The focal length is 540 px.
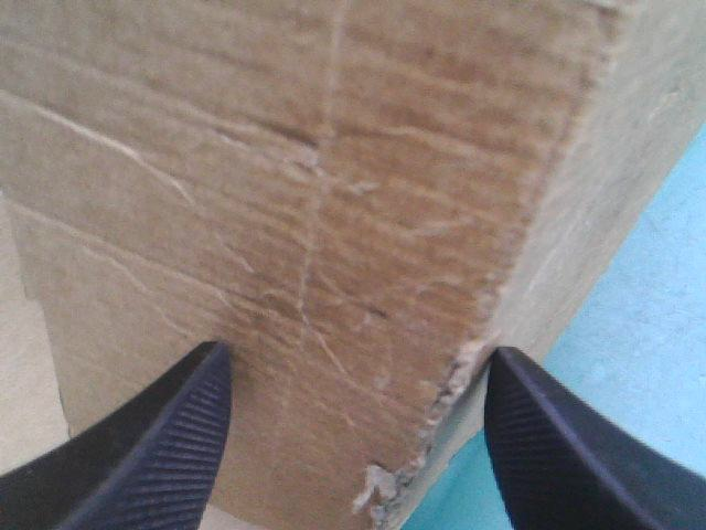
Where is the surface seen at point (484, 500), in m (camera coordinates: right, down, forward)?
(0.049, 0.096, 0.202)

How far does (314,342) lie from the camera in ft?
0.364

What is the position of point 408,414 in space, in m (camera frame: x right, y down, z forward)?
(0.011, 0.035, 0.110)

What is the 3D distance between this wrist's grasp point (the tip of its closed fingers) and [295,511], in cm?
5.6

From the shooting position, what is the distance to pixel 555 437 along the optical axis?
0.282 feet

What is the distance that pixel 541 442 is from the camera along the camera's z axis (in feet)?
0.299

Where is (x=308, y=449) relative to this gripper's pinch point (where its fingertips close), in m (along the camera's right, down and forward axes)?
(-0.012, 0.019, 0.010)

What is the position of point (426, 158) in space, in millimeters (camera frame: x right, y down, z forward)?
(11, -12, 81)

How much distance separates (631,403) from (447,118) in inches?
7.14

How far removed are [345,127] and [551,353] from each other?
0.582 feet

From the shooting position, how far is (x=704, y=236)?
0.789 feet

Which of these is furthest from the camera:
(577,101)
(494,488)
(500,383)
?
(494,488)

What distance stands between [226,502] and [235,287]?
0.090 metres

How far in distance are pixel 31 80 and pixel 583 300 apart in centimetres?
20.8

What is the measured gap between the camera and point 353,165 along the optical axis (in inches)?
3.40

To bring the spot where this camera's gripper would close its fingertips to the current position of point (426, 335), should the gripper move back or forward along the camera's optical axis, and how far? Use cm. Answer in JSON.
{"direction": "back", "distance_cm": 2.4}

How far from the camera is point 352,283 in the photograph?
0.099m

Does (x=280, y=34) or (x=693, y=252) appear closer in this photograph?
(x=280, y=34)

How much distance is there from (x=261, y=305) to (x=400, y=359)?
0.100 feet

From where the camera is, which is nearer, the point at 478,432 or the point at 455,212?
the point at 455,212

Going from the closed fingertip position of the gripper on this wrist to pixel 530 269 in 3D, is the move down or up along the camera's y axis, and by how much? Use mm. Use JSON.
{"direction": "up", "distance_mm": 27}

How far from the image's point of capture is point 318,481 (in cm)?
13.8

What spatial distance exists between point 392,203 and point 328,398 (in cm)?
5.2

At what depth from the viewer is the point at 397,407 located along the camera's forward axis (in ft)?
0.364

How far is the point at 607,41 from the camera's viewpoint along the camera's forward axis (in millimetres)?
66

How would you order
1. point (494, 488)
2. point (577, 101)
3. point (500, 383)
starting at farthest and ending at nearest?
point (494, 488), point (500, 383), point (577, 101)

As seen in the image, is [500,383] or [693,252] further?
[693,252]
